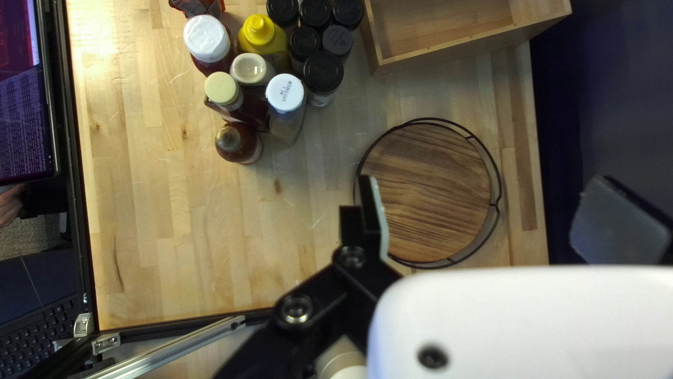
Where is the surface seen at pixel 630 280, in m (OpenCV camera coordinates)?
(0.063, 0.020, 0.077)

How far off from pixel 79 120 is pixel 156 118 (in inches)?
4.71

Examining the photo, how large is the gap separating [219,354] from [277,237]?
0.21 m

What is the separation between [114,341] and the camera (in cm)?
56.3

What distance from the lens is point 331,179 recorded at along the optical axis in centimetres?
62.2

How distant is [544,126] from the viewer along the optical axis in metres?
0.85

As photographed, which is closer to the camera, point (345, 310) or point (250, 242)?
point (345, 310)

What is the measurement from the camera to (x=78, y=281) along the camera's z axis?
59.1 centimetres

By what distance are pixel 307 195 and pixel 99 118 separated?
35.5 cm

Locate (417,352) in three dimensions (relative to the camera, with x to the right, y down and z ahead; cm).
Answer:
(1.6, 3.0, 6.6)

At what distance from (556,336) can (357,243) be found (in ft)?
0.19

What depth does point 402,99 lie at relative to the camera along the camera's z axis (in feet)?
2.07

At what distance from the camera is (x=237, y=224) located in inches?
24.00

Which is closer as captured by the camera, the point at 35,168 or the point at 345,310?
the point at 345,310

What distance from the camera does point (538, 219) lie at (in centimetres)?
65.2

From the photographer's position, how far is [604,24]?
2.229 feet

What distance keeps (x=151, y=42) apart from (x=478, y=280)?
0.66 m

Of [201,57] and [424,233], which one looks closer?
[201,57]

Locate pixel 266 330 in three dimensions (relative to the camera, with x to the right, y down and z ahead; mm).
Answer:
(-16, 37, 94)

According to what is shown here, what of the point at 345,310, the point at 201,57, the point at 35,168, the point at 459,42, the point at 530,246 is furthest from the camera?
the point at 530,246

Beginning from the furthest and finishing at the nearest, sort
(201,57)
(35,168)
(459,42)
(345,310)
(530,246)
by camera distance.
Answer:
(530,246), (35,168), (459,42), (201,57), (345,310)

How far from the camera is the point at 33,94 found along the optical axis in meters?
0.58

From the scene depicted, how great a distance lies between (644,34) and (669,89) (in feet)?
0.34
